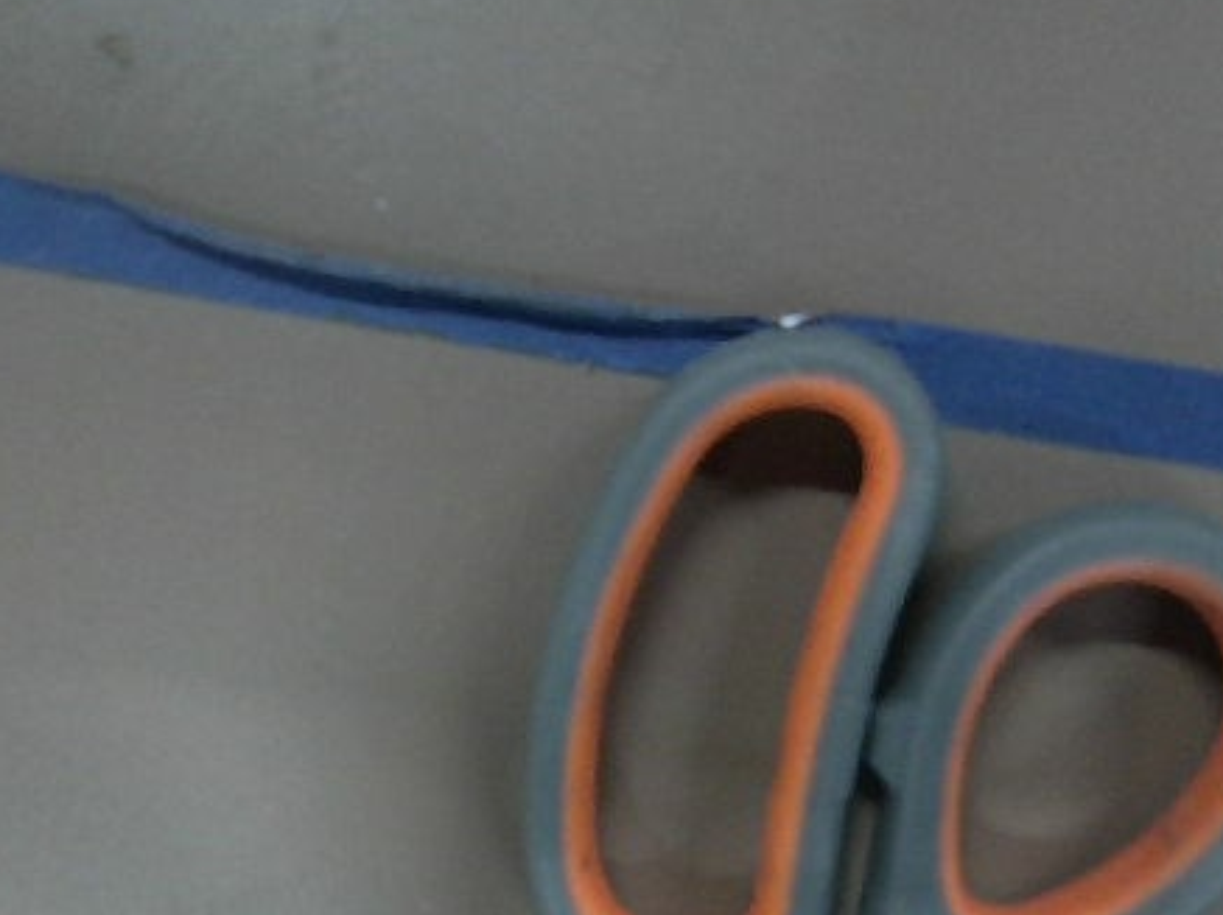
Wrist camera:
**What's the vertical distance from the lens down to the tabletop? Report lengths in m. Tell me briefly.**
The camera is at 0.141 metres.

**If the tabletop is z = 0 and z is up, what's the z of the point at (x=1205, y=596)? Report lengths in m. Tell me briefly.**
Its height is 0.000 metres.

